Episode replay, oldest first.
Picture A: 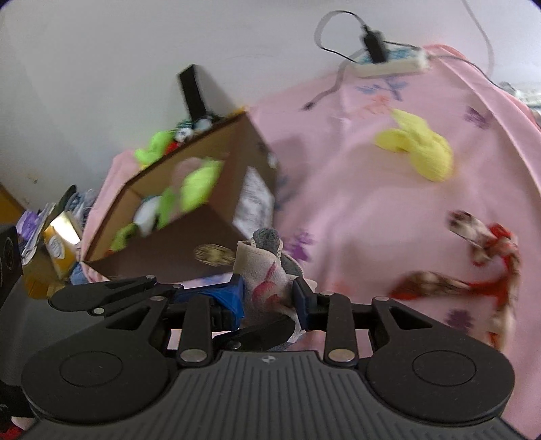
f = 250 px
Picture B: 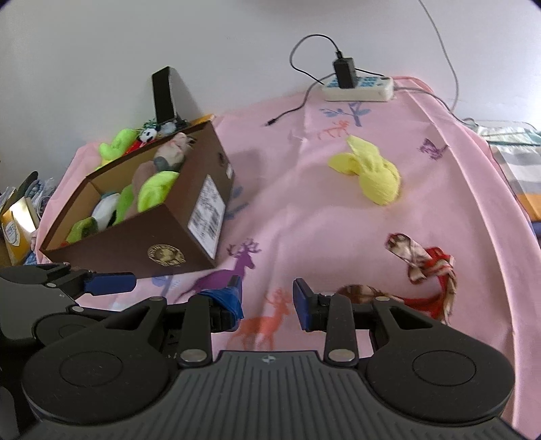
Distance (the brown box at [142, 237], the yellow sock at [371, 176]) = 26.7 centimeters.
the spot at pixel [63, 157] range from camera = 85.3 centimeters.
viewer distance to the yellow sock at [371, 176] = 26.8 centimeters.
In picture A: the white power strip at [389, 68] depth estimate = 41.8 centimeters.
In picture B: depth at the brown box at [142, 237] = 25.4 centimeters.
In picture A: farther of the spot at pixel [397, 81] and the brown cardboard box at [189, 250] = The spot at pixel [397, 81].
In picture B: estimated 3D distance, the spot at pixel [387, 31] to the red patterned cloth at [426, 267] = 59.9 centimeters.
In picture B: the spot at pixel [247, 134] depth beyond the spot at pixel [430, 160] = 22.7 centimeters.
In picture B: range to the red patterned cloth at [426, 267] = 19.5 centimeters.
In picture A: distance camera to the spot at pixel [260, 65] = 58.5 centimeters.
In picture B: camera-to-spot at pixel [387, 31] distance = 45.2 centimeters.
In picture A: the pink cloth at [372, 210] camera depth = 26.2 centimeters.
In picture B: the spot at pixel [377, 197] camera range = 27.9 centimeters.
